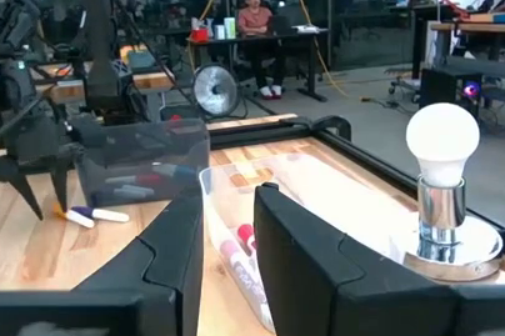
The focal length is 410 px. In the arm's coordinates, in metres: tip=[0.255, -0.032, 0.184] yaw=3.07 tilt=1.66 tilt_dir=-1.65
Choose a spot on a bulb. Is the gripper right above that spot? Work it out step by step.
Bulb: at (441, 128)
Where the gripper would land: below the picture
Offset right in the picture: about 0.200 m
Offset up in the picture: about 0.247 m
Picture right, in the arm's axes = (cos(yaw), sin(yaw)) = (cos(3.07), sin(3.07)) = (-0.997, 0.072)
Picture up, in the arm's axes = (-sin(yaw), cos(yaw)) = (-0.072, -0.997)
Move = offset right * picture right + offset up * picture up = 0.200 * (-0.997, 0.072) + 0.247 * (-0.072, -0.997) = (-0.217, -0.232) m
New position = tip + move = (0.255, -0.032) + (-0.217, -0.232) = (0.038, -0.264) m
Distance to move = sqrt((-0.217)^2 + (-0.232)^2) = 0.318 m
Lined up (within 0.02 m)? 0.318 >= 0.02, so no
